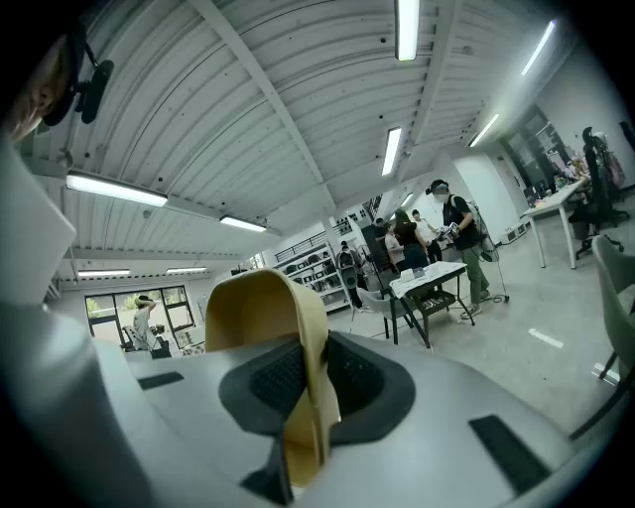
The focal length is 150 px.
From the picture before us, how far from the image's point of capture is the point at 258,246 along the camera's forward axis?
508.8 cm

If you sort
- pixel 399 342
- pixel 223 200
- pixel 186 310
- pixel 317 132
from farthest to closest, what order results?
pixel 186 310 > pixel 223 200 > pixel 317 132 > pixel 399 342

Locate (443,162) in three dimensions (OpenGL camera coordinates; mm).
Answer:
(3234, 2512, -2861)

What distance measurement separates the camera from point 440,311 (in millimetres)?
1632

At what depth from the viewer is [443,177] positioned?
313.1cm

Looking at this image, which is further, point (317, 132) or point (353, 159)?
point (353, 159)

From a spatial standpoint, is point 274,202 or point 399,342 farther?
point 274,202

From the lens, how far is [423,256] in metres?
2.046

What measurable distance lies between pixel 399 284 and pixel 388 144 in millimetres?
2061

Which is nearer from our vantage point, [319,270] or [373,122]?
[373,122]

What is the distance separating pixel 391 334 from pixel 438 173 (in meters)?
4.414

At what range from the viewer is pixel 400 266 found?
300.3 centimetres

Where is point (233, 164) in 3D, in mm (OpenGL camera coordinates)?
(-1199, 1318, -1737)

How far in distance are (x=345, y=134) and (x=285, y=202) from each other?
182.5 centimetres

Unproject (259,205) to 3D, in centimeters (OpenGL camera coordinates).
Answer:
(-129.3, 113.1, -302.3)

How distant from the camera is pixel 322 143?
6.593 ft

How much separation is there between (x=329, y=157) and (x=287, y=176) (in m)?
0.838

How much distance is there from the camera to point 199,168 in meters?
1.503

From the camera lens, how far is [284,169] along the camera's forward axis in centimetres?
228.3

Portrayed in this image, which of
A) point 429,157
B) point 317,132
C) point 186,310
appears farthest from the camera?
point 186,310

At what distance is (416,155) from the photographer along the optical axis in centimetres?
282.9

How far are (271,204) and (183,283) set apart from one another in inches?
182.18

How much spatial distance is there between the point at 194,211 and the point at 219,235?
4.868 feet
